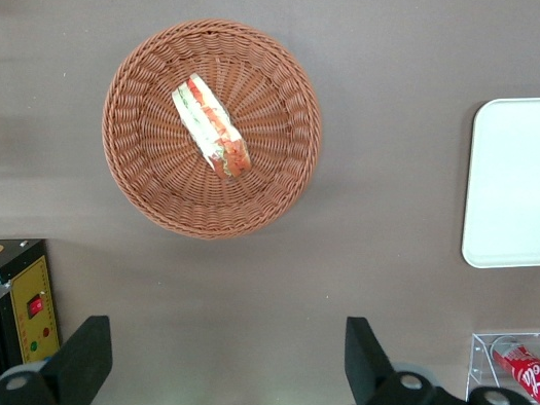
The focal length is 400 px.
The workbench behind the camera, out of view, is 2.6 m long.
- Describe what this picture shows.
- A top-down view of a grey surface shows a round woven basket holding a wrapped sandwich, with a white tray, a red can in a clear holder, a black and yellow device with a red switch, and two black gripper fingers around it.
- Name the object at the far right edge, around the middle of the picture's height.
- A white tray
- Work out how far the surface at (x=2, y=24) is from the sandwich near (x=212, y=123). (in inches)
- approx 13.5 inches
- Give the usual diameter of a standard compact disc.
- 12 cm
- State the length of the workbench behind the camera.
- The workbench behind the camera is 2.6 m long.
